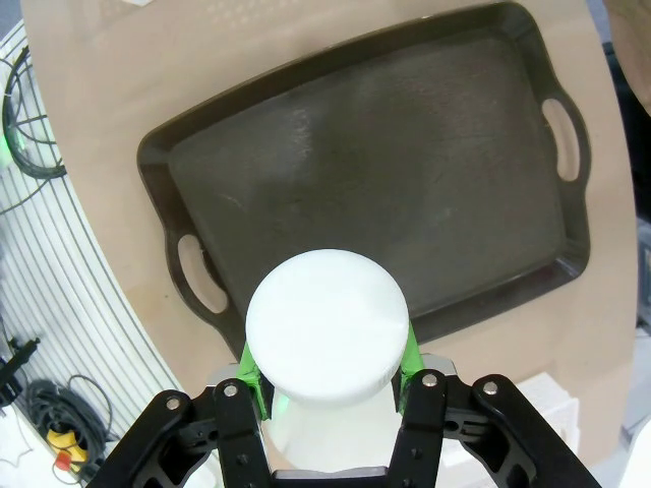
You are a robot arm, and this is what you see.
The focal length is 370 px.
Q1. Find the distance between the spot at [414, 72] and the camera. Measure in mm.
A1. 294

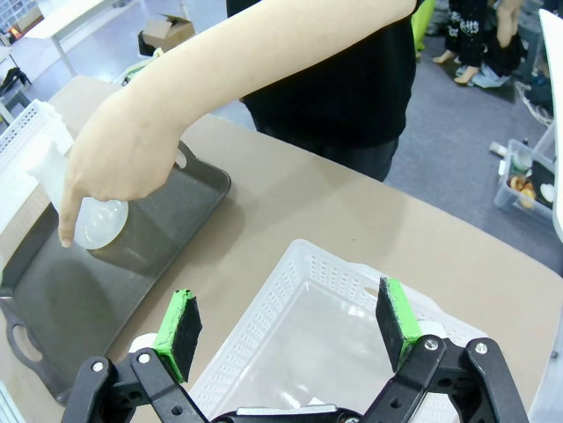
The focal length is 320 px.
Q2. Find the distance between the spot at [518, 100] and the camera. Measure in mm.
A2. 1619

